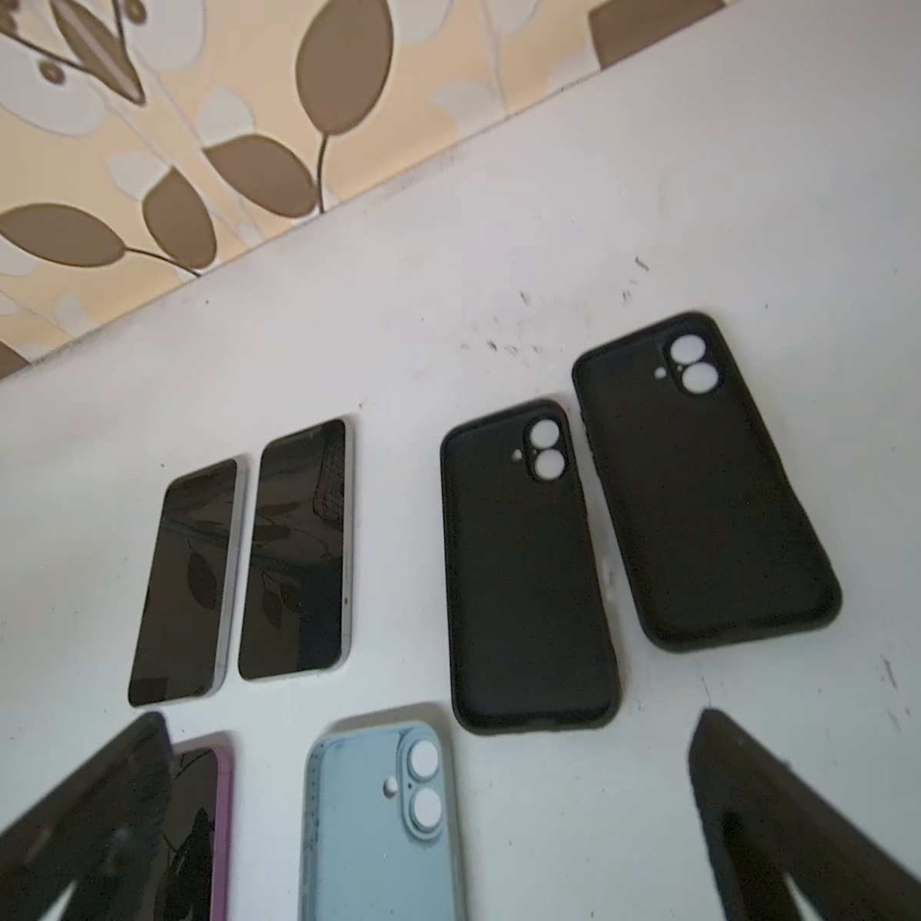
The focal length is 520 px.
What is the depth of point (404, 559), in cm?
28.7
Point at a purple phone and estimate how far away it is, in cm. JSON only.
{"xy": [189, 890], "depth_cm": 24.8}
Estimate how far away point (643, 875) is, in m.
0.188
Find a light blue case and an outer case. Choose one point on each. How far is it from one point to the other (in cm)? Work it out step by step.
Light blue case: pixel (378, 868), depth ≈ 22.5 cm
Outer case: pixel (731, 577), depth ≈ 21.3 cm
Offset in the image plane ≈ 19.1 cm
Depth offset = 22.5 − 21.3 = 1.2 cm
Total distance = √(offset in the image plane² + depth offset²) = √(19.1² + 1.2²) = 19.1 cm
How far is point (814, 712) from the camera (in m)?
0.189
